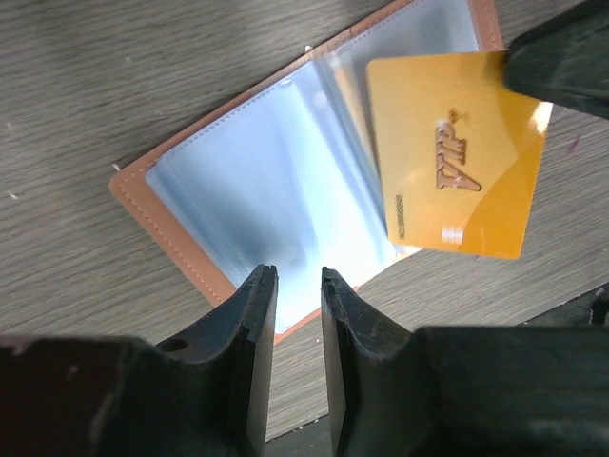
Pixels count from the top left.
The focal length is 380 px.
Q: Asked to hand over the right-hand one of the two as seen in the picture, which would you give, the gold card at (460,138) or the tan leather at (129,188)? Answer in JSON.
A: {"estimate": "the gold card"}
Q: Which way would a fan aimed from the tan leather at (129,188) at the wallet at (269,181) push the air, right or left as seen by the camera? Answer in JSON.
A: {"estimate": "right"}
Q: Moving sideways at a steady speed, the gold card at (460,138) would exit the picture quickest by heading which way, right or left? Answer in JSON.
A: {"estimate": "right"}
